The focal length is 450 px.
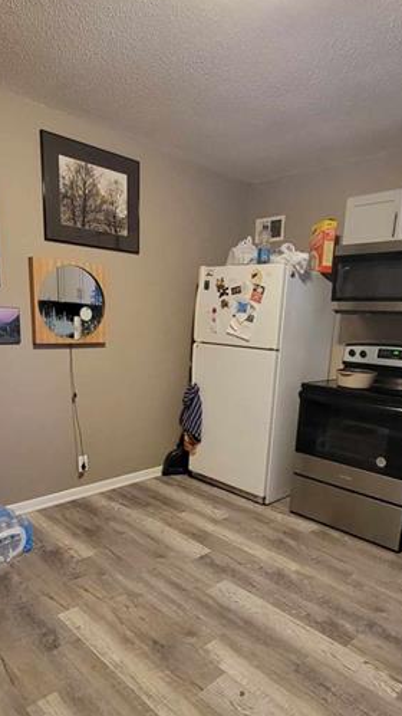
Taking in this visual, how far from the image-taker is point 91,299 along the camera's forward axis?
3.06 meters

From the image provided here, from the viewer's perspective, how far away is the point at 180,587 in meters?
2.03

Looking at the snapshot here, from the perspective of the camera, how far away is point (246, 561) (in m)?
2.29

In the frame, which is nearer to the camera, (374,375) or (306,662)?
(306,662)

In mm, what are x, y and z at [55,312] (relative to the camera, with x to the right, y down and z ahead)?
(-911, -261, 2889)

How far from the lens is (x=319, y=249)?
10.7 feet

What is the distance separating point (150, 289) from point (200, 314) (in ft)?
1.36

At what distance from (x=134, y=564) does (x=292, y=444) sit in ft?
4.78

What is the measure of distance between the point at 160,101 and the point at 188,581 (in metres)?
2.56

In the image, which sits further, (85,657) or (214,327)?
(214,327)

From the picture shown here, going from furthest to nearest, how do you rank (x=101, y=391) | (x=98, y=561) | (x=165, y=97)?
(x=101, y=391)
(x=165, y=97)
(x=98, y=561)

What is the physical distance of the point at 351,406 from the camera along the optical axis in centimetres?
268

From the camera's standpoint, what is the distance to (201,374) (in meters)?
3.48

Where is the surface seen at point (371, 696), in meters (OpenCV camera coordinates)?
(0.60, 1.19, 1.43)

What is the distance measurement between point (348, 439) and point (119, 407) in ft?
5.32

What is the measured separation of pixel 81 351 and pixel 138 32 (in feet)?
5.63

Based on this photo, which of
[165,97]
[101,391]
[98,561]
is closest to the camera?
[98,561]

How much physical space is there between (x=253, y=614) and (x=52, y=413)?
178cm

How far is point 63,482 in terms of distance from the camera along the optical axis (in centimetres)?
300

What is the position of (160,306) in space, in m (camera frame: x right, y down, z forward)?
(-0.31, -0.36, 3.52)

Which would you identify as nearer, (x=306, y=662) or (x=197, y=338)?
(x=306, y=662)

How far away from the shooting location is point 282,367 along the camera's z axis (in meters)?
3.01

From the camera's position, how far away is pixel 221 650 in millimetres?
1615
